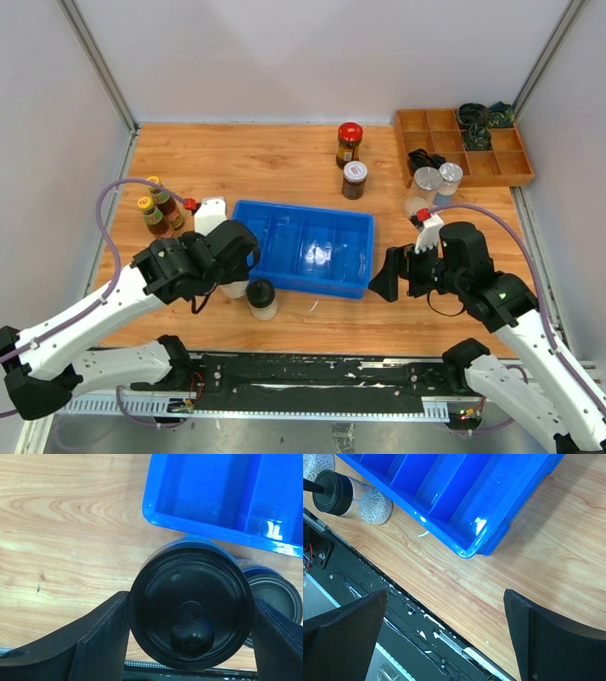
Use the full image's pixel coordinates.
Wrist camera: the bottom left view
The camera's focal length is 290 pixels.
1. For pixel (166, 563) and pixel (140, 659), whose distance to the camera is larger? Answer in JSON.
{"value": "pixel (140, 659)"}
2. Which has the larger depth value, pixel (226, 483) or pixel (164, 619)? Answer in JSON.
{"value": "pixel (226, 483)"}
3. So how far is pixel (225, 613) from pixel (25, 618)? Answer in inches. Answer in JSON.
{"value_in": 11.3}
